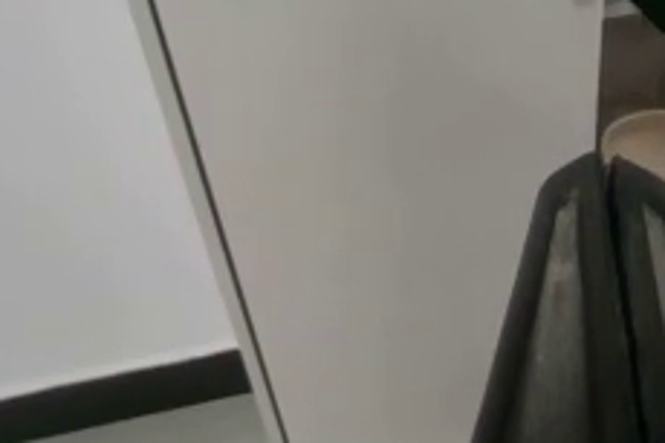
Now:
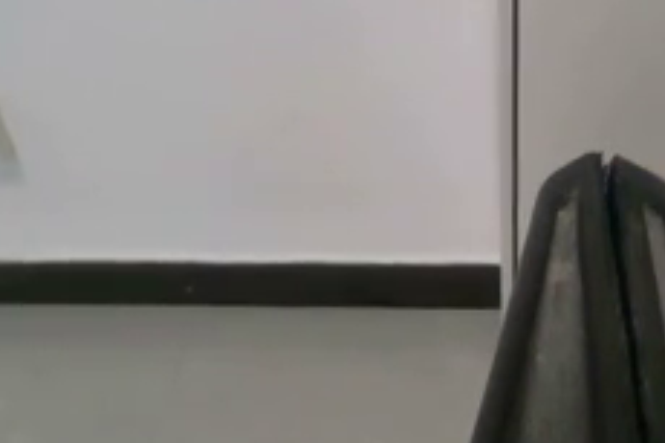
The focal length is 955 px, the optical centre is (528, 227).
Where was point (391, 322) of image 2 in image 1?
[162, 430]
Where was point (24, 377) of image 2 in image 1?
out of view
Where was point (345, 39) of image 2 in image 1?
[27, 143]
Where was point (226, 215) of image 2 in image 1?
out of view
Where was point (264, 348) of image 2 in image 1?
out of view
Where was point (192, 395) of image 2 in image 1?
out of view
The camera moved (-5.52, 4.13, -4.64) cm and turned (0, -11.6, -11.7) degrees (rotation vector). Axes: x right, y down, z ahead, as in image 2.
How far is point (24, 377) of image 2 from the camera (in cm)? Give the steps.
In image 1: out of view, so can't triangulate
Depth by eye: about 106.2 cm
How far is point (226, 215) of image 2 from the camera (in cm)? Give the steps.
In image 1: out of view, so can't triangulate
Depth by eye: about 104.9 cm
